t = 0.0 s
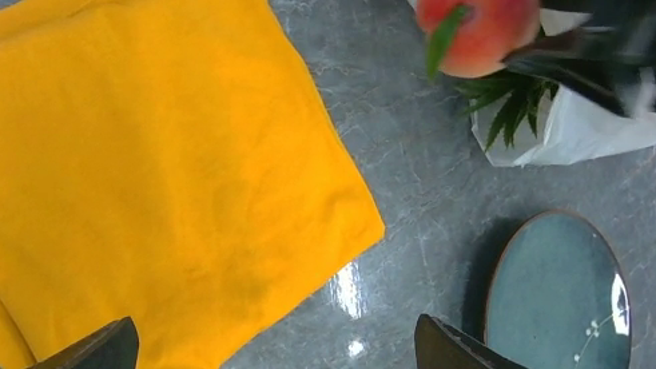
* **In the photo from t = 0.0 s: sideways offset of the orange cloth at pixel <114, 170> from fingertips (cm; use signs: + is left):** 9.1
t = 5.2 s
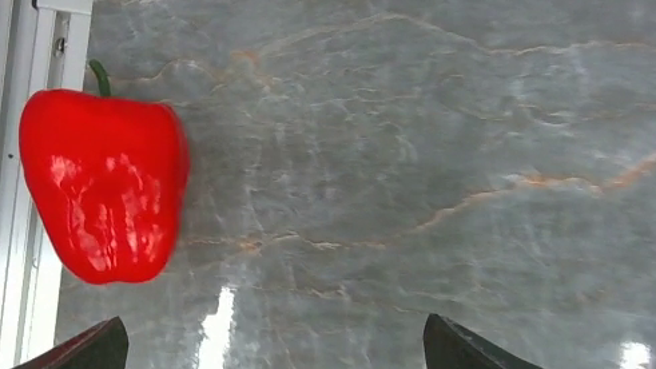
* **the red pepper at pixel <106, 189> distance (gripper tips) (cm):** 11.8
